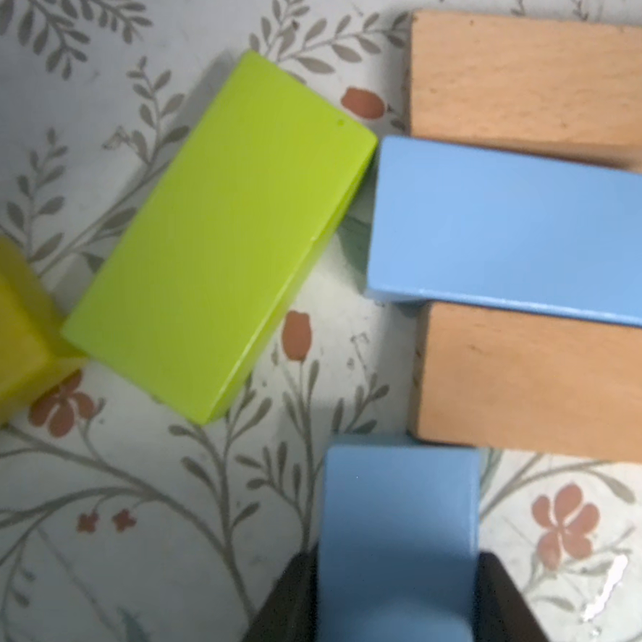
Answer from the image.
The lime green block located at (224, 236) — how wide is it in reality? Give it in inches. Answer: 1.2 in.
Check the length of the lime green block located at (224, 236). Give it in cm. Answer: 6.0 cm.
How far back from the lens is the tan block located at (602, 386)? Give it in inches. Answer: 3.7 in.
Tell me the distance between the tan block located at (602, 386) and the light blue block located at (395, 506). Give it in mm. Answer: 45 mm.
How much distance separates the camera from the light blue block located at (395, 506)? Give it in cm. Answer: 8.8 cm.
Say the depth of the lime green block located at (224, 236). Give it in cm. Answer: 9.0 cm.
